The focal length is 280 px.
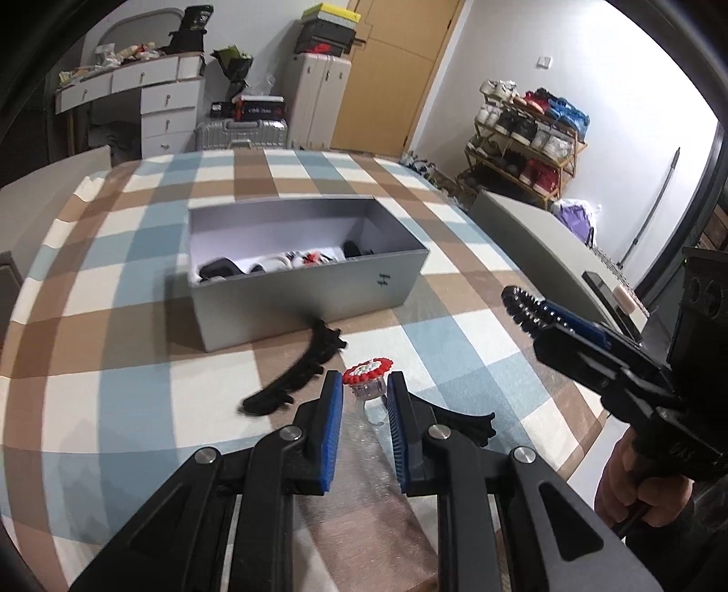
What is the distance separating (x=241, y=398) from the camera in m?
0.163

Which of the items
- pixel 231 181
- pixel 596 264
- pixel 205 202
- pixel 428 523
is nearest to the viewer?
pixel 428 523

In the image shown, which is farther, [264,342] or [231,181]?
[231,181]

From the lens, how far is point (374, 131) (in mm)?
1991

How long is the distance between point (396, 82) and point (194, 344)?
2410 mm

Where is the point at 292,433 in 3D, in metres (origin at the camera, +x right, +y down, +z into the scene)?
(-0.022, 0.037, 0.078)

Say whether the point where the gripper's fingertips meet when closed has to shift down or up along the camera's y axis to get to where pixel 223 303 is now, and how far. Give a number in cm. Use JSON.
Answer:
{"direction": "up", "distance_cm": 3.9}

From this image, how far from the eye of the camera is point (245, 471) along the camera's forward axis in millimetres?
65

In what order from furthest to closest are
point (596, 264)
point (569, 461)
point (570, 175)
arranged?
point (570, 175) > point (596, 264) > point (569, 461)

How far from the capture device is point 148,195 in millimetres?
287

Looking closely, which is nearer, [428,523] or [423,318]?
[428,523]

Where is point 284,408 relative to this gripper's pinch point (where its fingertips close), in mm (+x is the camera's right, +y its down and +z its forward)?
(-51, 28, 37)

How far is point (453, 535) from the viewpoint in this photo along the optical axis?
0.140ft

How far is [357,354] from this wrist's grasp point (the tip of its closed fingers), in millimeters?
83

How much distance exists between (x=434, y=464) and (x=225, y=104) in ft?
5.335

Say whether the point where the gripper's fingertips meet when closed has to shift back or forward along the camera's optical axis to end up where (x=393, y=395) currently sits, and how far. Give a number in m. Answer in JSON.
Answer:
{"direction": "back", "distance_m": 0.029}

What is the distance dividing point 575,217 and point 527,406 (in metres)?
1.316

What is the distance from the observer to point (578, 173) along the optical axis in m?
1.056

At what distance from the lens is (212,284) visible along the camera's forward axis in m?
0.138

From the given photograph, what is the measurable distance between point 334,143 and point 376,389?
90.80 inches

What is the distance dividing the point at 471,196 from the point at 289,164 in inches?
56.30

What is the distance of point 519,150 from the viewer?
49.29 inches

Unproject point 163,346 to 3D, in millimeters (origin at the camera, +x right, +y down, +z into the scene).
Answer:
(-148, 26, 166)

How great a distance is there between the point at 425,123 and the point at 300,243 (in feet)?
8.090

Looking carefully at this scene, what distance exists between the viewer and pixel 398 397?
9.8 centimetres

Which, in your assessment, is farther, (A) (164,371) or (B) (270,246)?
(B) (270,246)

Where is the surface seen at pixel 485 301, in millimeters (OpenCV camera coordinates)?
(144, -11, 311)
